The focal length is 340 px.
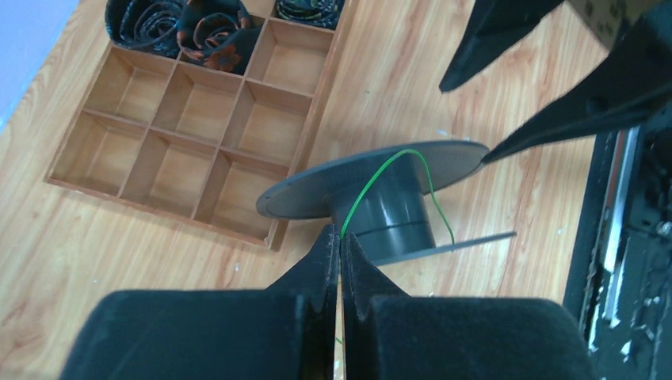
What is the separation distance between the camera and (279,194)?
0.232 meters

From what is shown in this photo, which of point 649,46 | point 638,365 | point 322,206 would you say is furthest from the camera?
point 638,365

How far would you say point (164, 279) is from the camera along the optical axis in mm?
386

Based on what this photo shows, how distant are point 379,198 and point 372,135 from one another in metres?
0.194

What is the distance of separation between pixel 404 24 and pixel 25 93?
19.81 inches

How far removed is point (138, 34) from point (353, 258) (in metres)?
0.445

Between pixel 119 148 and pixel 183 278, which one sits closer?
pixel 183 278

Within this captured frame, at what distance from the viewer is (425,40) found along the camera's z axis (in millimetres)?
445

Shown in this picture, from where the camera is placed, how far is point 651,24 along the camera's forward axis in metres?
0.103

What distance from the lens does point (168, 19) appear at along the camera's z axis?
0.417 metres

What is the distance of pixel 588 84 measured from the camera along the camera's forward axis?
0.133 m

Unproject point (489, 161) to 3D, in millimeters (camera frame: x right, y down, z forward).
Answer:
(89, -19, 205)

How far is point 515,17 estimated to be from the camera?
17.3cm

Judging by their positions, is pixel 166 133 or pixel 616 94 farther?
pixel 166 133

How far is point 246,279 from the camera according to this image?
0.384 meters

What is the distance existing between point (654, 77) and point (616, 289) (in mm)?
362

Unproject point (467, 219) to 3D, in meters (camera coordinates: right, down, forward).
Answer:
(0.145, 0.030, 0.393)

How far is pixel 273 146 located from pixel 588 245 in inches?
15.25

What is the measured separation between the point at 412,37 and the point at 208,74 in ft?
0.856

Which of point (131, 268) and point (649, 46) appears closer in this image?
point (649, 46)

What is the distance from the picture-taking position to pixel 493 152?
0.195m

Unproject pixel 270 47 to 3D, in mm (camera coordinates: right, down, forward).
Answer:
(-90, -185, 429)

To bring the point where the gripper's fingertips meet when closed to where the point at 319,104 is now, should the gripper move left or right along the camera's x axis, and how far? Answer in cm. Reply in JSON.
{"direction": "left", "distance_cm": 2.5}

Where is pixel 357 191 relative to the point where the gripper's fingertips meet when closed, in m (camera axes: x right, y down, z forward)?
(0.012, -0.020, 0.089)

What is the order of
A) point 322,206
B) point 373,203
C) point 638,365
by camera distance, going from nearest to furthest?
point 373,203
point 322,206
point 638,365

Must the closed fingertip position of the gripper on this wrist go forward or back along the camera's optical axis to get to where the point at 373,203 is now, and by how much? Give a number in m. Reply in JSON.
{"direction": "forward", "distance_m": 0.090}

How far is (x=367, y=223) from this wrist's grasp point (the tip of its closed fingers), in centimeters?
9.3
